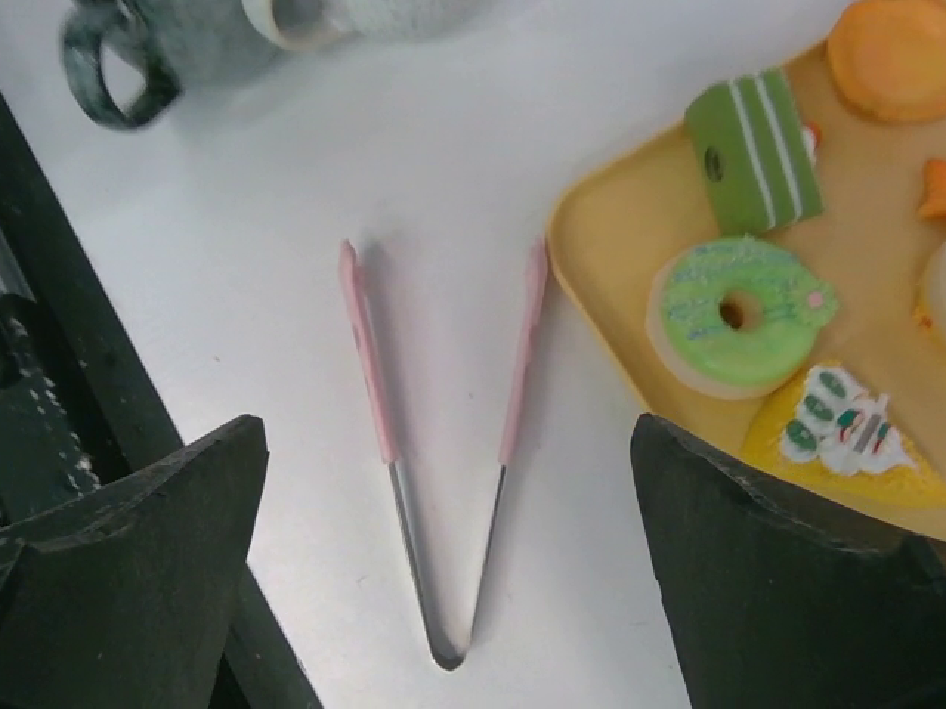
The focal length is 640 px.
In camera coordinates, the green donut has a depth of 26.7 centimetres.
The green donut is approximately 6.4 centimetres in width.
